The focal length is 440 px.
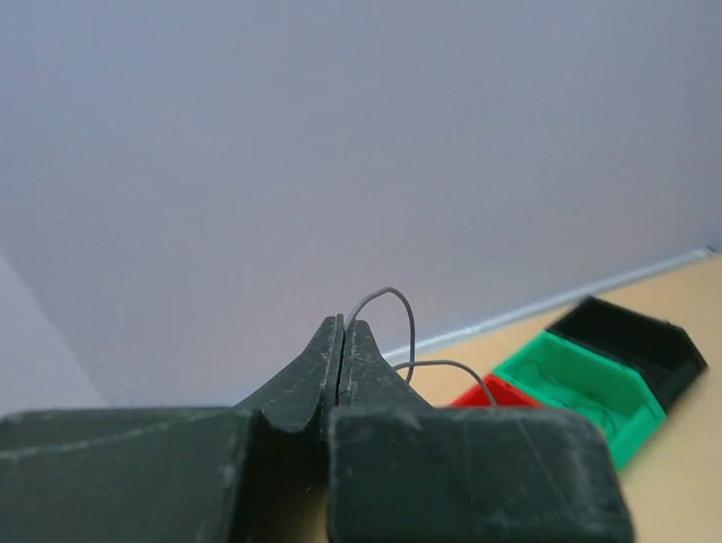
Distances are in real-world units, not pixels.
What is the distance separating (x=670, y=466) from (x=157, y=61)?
0.776 m

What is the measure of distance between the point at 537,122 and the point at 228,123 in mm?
451

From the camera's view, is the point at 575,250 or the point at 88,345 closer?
the point at 88,345

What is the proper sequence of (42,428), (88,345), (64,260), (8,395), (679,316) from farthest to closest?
1. (679,316)
2. (88,345)
3. (64,260)
4. (8,395)
5. (42,428)

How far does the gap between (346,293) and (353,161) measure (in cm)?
21.6

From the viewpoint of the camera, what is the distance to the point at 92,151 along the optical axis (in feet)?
1.795

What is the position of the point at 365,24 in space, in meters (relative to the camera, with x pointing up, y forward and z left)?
(0.310, 0.555, -0.006)

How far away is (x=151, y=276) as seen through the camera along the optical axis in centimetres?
63.8

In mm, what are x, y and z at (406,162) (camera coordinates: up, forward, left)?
(160, 650, -66)

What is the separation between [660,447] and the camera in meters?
0.539

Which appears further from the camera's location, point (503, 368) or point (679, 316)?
point (679, 316)

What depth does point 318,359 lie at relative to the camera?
10.4 centimetres

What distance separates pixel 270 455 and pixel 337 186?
24.17 inches

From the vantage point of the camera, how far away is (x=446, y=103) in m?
0.625

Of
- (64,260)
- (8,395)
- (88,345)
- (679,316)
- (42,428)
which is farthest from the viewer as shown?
(679,316)

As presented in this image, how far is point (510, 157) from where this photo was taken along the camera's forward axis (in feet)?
2.252

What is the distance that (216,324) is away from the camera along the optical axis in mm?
697

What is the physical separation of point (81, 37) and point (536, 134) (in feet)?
2.007

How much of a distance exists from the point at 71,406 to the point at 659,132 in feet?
3.292

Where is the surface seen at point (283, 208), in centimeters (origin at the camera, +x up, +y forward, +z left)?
(9.0, 63.8, 11.2)

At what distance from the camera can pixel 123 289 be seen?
0.636 metres

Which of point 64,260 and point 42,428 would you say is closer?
point 42,428

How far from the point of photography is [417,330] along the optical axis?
801 millimetres
